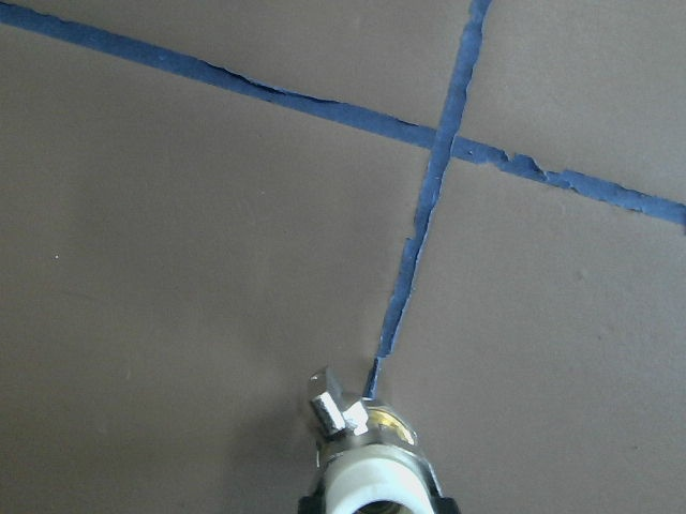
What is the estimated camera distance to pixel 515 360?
0.24 metres

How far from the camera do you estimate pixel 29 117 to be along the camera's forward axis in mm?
225

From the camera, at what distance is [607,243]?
0.24 m

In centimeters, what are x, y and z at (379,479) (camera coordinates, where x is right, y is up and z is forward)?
(1.1, -6.8, 15.5)

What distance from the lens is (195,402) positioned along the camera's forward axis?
0.23 m

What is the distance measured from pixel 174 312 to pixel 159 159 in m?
0.07

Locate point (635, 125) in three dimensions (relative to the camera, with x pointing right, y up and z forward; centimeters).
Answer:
(14.0, 6.5, 23.9)

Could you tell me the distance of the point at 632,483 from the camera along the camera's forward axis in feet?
0.79

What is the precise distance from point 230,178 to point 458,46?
123 mm

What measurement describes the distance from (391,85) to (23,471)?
9.66 inches

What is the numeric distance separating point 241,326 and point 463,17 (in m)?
0.18

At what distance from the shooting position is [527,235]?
23.6cm

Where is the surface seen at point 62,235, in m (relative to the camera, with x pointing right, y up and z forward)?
(-0.127, 0.011, 0.226)

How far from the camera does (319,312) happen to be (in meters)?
0.23

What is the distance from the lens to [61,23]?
0.740ft

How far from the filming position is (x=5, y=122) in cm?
22.4

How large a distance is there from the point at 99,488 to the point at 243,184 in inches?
6.08

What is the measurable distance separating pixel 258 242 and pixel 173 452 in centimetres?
10.4
